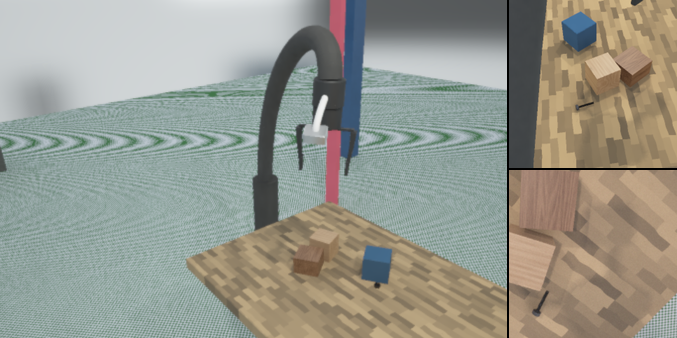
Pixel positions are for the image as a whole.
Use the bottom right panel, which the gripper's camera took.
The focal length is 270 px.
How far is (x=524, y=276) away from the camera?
0.957 ft

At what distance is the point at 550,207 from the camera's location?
0.956 feet

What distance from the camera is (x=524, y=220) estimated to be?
28.9 cm

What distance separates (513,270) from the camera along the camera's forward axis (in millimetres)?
287

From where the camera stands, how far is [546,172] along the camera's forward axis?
282 millimetres

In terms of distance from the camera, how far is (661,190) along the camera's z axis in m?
0.36

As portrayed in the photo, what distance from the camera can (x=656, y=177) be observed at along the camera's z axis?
35.2cm

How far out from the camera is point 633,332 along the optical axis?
0.41 metres
